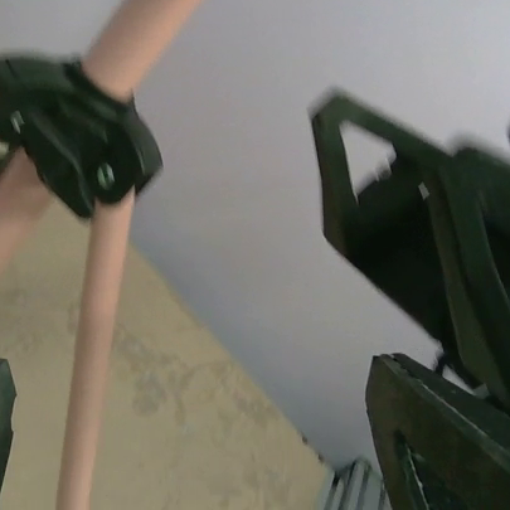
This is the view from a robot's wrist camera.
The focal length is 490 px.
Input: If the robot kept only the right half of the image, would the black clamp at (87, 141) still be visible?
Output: No
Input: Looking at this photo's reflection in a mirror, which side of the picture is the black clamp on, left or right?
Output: Right
